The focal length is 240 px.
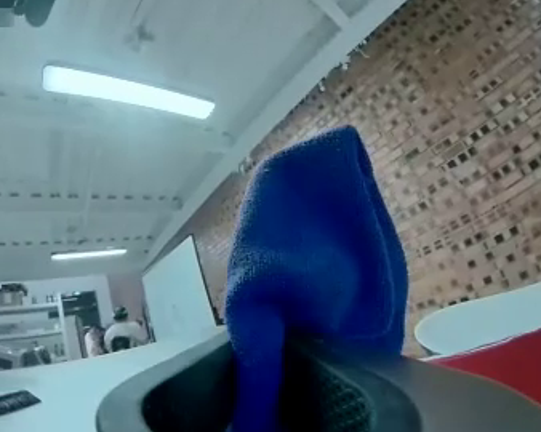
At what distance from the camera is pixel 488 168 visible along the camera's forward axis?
1.193 metres

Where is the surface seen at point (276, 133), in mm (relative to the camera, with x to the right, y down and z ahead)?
(61, -866, 2458)

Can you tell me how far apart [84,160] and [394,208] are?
3.336m

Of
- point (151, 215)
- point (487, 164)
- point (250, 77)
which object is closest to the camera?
point (487, 164)

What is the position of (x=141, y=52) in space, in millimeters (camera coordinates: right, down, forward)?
(-1111, -1409, 1677)

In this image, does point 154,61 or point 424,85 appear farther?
point 154,61

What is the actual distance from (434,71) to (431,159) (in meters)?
0.654

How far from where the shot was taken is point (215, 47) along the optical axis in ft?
6.264

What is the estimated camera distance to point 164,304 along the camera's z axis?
7.602 ft

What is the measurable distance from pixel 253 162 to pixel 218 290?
1.777 metres

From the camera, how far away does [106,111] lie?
200.8cm

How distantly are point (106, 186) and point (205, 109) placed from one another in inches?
86.04

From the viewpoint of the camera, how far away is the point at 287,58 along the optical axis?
7.517ft

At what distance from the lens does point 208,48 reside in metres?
1.903

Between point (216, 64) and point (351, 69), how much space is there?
1277 mm

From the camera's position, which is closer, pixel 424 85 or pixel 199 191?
pixel 424 85

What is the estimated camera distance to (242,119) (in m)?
2.909

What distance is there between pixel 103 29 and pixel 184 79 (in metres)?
0.892

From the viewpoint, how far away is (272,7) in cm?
172.2

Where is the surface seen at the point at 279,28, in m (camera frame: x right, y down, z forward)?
(0.096, -1.785, 1.936)

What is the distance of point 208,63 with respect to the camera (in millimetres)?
2040

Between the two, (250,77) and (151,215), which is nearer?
(250,77)

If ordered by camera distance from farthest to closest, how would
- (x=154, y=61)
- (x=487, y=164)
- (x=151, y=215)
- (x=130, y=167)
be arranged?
(x=151, y=215) > (x=130, y=167) > (x=154, y=61) > (x=487, y=164)
